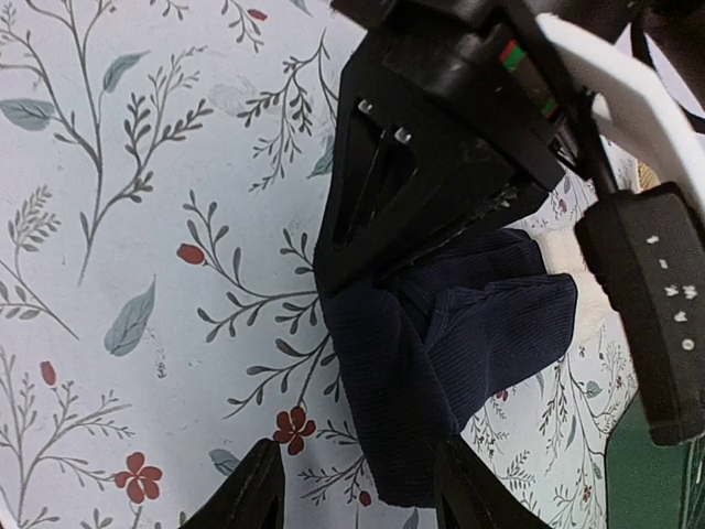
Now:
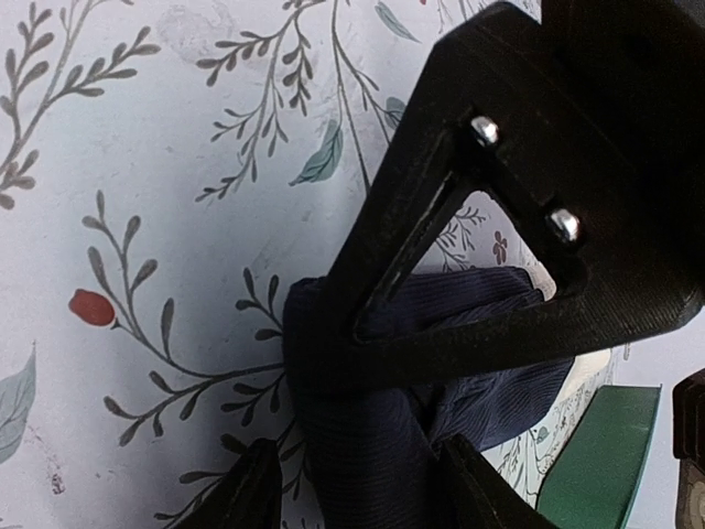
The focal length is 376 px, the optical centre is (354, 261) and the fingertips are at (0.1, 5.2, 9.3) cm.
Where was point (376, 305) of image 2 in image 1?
[356, 231]
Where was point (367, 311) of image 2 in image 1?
[350, 234]
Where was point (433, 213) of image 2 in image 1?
[382, 170]
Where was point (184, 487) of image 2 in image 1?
[249, 378]
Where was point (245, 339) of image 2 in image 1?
[288, 273]
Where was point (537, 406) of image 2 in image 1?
[554, 339]
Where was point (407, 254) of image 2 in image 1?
[373, 199]
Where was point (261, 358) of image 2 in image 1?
[301, 286]
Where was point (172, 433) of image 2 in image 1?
[241, 335]
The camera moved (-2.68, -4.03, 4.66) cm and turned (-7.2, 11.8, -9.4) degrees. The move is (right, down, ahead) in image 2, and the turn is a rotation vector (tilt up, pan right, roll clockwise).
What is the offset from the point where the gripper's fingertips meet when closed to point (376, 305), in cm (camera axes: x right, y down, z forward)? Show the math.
Same point in image 1: (356, 231)
Lens distortion: small
Without the rotation = (356, 231) rotated by (7.2, -11.8, 9.4) degrees = (286, 176)
Disparity in y = 176 − 305 = -129 px
Pixels from centre = 176 − 261 = -85 px
Depth = (focal length × move down − pixels from centre × move ahead) ÷ disparity = (376 × (-4.03) − (-85) × 4.66) ÷ (-129) = (-1515.28 − (-396.1)) ÷ (-129) = -1119.18 ÷ (-129) = 8.7 cm
Right of the camera = (x − centre x) × depth ÷ focal length = (376 − 354) × 8.7 ÷ 376 = 0.5 cm
Down from the camera = (y − centre y) × depth ÷ focal length = (305 − 261) × 8.7 ÷ 376 = 1.0 cm
Offset = (right, down, depth) − fingertips = (0.5, 1.0, 8.7) − (0.1, 5.2, 9.3) = (0.4, -4.2, -0.6) cm
Would the fingertips close on that exact spot? no
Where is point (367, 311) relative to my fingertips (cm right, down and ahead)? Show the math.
Same point in image 1: (350, 234)
Lens distortion: small
Without the rotation = (350, 234) rotated by (7.2, -11.8, 9.4) degrees = (279, 178)
Disparity in y = 178 − 311 = -133 px
Pixels from centre = 178 − 261 = -83 px
Depth = (focal length × move down − pixels from centre × move ahead) ÷ disparity = (376 × (-4.03) − (-83) × 4.66) ÷ (-133) = (-1515.28 − (-386.78)) ÷ (-133) = -1128.5 ÷ (-133) = 8.5 cm
Right of the camera = (x − centre x) × depth ÷ focal length = (367 − 354) × 8.5 ÷ 376 = 0.3 cm
Down from the camera = (y − centre y) × depth ÷ focal length = (311 − 261) × 8.5 ÷ 376 = 1.1 cm
Offset = (right, down, depth) − fingertips = (0.3, 1.1, 8.5) − (0.1, 5.2, 9.3) = (0.2, -4.1, -0.8) cm
Would the fingertips close on that exact spot? no
